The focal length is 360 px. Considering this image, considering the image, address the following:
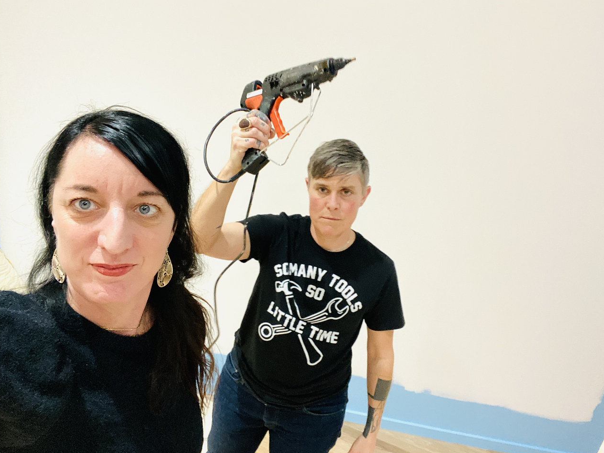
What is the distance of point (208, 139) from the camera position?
0.93 meters

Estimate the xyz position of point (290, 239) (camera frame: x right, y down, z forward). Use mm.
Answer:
(-37, 43, 1155)

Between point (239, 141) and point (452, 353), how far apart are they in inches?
62.7

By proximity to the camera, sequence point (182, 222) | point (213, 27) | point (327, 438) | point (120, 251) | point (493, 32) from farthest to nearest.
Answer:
point (213, 27)
point (493, 32)
point (327, 438)
point (182, 222)
point (120, 251)

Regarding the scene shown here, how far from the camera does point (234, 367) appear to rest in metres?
1.20

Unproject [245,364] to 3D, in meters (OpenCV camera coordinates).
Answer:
(-0.18, 0.45, 1.18)

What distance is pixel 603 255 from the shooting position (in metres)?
1.60

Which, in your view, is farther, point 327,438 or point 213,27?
point 213,27

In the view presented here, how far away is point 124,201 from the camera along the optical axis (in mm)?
613

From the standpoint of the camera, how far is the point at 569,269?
164 cm

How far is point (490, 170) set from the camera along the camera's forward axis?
5.32ft

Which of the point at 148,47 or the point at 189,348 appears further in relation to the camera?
the point at 148,47

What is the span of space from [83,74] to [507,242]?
2.36 meters

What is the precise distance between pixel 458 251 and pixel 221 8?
1629 mm

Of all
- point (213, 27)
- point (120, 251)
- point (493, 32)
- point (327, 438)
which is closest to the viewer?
point (120, 251)

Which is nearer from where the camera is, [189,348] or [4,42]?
[189,348]

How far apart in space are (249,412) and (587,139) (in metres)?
1.71

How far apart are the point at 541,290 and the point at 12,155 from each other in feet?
9.94

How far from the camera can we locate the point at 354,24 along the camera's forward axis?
1627mm

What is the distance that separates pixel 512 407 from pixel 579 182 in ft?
3.89

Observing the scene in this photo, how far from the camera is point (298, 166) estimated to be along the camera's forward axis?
5.95 feet

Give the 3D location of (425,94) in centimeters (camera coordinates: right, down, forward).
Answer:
(55, -59, 161)

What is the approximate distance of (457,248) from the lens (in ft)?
5.66
